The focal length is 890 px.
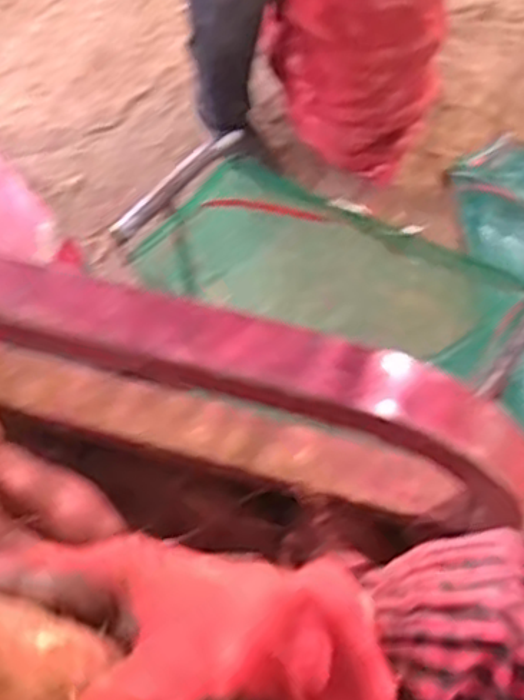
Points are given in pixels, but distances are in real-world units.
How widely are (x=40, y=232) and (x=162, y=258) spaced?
0.514ft

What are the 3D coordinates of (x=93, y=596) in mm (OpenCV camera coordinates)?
(-61, 89, 326)

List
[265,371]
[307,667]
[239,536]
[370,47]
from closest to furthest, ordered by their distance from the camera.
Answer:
1. [307,667]
2. [265,371]
3. [239,536]
4. [370,47]

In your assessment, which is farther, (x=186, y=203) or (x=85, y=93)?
(x=85, y=93)

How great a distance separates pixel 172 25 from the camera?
2065mm

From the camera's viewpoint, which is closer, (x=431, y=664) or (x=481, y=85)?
(x=431, y=664)

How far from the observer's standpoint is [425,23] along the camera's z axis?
157.8 centimetres

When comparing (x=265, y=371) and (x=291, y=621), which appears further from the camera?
(x=265, y=371)

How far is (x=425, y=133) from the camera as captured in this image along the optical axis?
1864 millimetres

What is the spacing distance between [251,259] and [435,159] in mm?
444

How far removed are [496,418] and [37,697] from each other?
11.54 inches

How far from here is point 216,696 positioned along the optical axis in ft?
0.985

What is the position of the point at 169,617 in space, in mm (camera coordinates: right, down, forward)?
(-32, 93, 313)

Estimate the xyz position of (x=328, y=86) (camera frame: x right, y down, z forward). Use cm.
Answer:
(12.6, -49.8, 167.0)

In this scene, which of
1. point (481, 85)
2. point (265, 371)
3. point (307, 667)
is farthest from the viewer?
point (481, 85)

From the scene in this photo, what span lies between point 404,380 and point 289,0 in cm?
121.1

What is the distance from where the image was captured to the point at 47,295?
48.0 centimetres

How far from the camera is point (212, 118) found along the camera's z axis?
5.811ft

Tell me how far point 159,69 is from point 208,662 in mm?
1864

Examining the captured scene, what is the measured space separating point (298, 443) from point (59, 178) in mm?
1391

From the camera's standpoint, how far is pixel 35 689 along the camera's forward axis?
282 mm

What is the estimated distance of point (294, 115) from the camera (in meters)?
1.771

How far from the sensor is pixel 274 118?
1.838m
